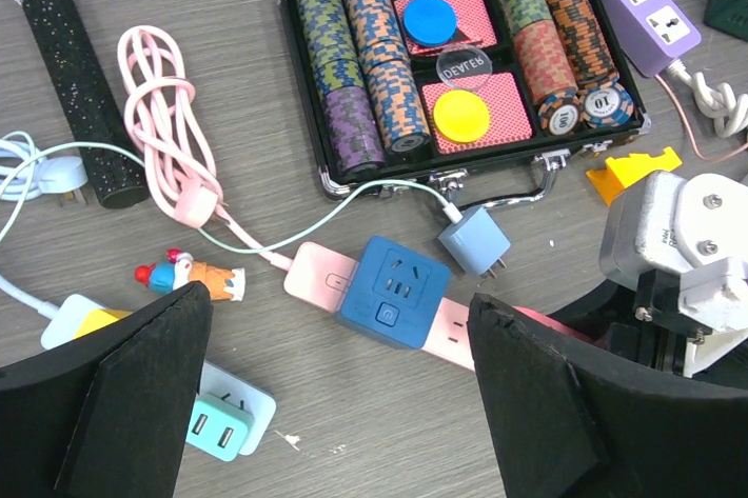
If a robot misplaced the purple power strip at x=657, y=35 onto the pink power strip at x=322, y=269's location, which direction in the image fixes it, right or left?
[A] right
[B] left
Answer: [A]
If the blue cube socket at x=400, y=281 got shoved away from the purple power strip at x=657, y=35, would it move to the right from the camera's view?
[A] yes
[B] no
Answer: [B]
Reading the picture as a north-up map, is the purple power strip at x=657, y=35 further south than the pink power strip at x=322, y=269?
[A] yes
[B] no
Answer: [B]
